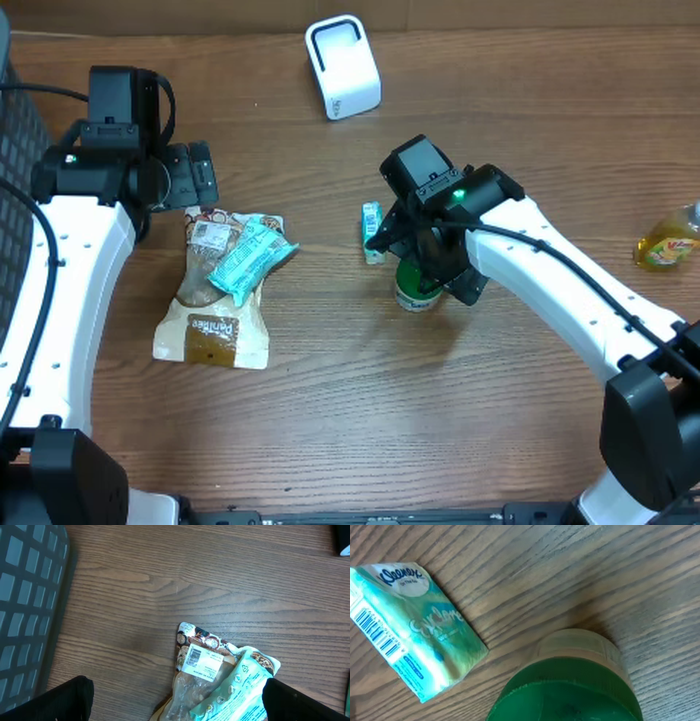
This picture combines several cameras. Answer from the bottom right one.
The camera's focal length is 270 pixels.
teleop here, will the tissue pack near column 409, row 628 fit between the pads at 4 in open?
yes
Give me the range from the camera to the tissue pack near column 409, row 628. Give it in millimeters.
136 mm
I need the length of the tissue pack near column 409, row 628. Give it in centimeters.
7.5 cm
